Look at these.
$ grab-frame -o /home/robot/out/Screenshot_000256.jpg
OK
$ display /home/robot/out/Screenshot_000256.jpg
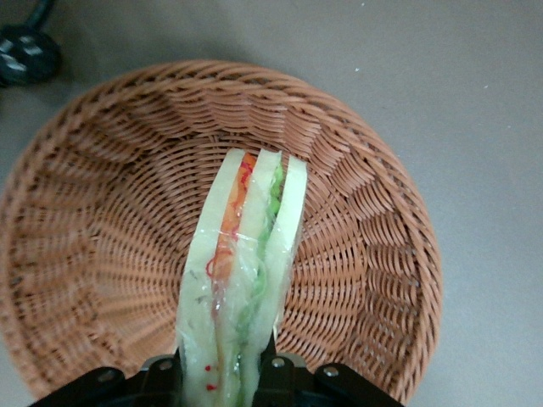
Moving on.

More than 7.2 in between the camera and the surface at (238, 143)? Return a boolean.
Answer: true
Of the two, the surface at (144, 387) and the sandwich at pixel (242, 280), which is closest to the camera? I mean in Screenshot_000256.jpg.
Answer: the surface at (144, 387)
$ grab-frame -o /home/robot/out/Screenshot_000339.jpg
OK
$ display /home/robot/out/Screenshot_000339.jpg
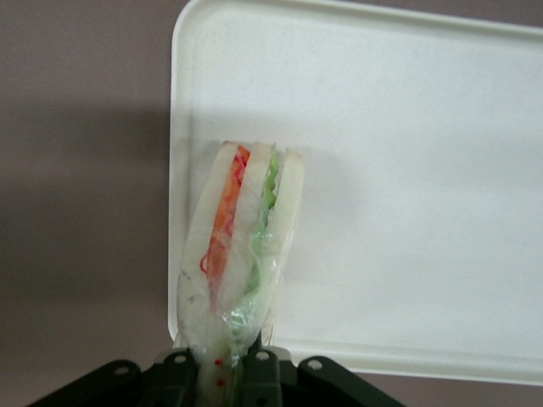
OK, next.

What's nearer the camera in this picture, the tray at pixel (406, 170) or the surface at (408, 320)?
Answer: the tray at pixel (406, 170)
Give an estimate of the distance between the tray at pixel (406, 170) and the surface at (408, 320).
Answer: 5.2 in
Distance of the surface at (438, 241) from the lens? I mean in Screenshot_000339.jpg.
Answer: 10.2 in
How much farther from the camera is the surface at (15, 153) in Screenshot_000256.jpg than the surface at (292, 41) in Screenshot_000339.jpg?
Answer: 1.7 in
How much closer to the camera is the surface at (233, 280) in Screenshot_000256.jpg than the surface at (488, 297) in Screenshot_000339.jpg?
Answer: 5.4 in
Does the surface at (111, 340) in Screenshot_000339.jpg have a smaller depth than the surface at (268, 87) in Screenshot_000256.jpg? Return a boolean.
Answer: false
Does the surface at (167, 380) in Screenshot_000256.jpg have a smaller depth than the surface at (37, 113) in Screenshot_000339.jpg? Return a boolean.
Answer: true
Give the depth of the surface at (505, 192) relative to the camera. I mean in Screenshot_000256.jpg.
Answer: 9.6 in
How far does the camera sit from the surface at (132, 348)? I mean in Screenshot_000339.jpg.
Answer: 11.1 in
